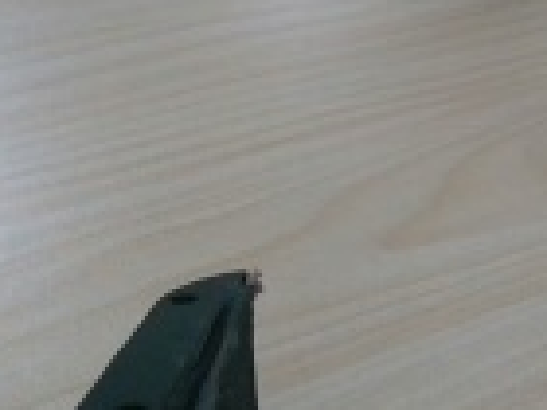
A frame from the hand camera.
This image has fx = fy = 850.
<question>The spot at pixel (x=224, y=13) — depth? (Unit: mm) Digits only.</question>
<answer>308</answer>
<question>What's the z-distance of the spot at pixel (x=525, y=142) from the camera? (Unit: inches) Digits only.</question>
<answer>9.9</answer>
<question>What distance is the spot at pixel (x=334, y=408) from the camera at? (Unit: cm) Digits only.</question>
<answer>17.1</answer>
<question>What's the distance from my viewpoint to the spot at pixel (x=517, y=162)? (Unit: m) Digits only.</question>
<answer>0.244</answer>
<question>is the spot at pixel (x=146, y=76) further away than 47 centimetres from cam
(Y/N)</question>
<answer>N</answer>
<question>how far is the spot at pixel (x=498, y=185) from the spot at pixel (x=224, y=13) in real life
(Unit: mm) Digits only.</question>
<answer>124</answer>
